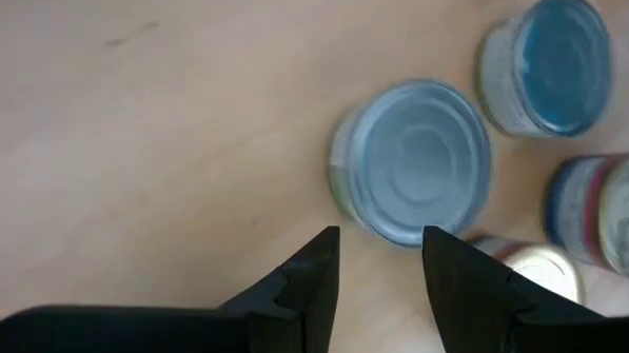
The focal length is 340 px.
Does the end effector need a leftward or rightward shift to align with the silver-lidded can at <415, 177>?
Right
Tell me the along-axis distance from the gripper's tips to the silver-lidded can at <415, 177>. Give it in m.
Approximately 0.061 m
